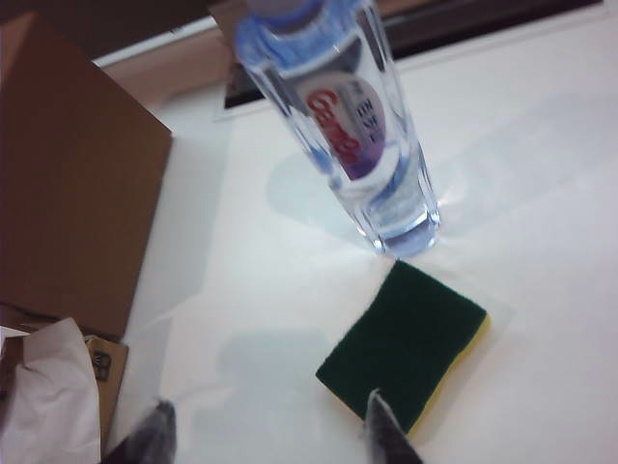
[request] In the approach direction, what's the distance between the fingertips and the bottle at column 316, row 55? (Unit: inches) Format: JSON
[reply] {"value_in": 4.7}
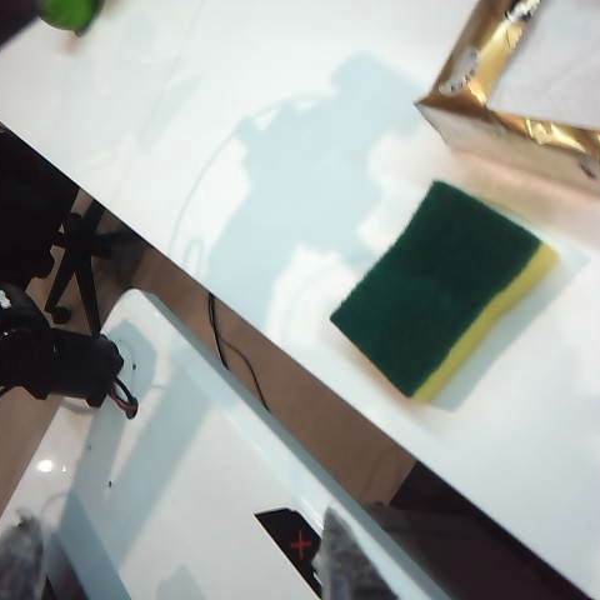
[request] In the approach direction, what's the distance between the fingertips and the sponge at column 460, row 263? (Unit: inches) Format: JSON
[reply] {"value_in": 7.9}
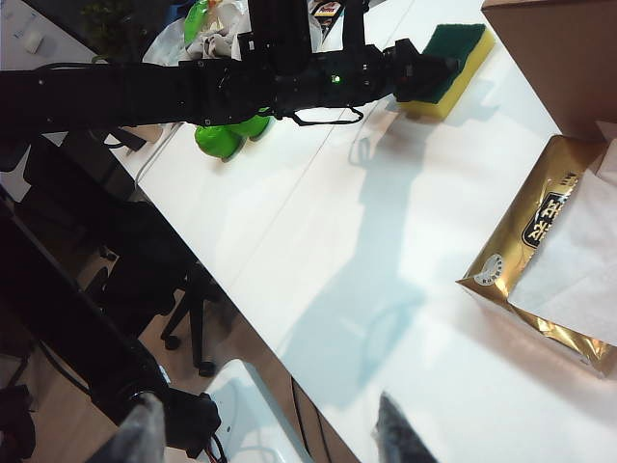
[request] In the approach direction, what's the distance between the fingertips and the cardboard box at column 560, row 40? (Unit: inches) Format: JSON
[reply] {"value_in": 8.1}
